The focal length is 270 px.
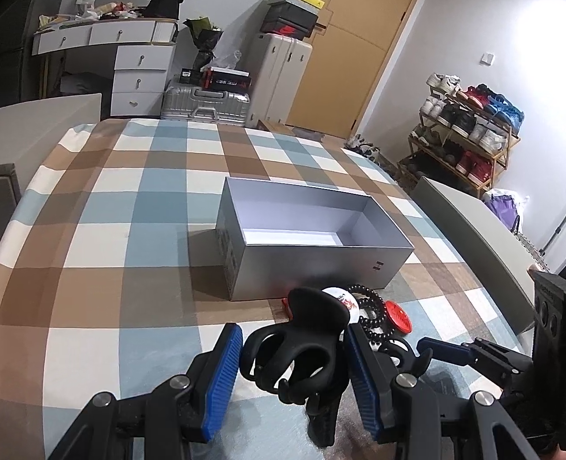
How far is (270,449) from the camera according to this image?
13.1cm

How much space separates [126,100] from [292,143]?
135.5 centimetres

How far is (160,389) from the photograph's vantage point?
0.065 meters

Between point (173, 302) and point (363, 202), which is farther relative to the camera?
point (363, 202)

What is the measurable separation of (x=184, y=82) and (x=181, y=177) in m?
1.282

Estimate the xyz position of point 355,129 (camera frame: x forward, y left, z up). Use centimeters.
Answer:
(244.6, -68.1, 99.0)

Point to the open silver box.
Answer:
[315,243]

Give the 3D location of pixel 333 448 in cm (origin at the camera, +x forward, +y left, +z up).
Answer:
(13.9, -3.4, -14.8)

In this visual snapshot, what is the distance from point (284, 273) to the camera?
216mm

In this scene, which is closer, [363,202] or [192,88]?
[363,202]

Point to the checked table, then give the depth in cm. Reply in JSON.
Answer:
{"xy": [116, 243], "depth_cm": 22.6}

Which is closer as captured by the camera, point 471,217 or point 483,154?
point 471,217

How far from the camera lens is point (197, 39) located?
140.9 centimetres

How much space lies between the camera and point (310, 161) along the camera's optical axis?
0.530 m

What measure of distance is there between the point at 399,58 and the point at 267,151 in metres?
2.336

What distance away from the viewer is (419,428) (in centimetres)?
4.8

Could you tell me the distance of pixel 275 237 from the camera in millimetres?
300

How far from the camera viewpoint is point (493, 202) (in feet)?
3.727

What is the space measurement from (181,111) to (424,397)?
1514 mm
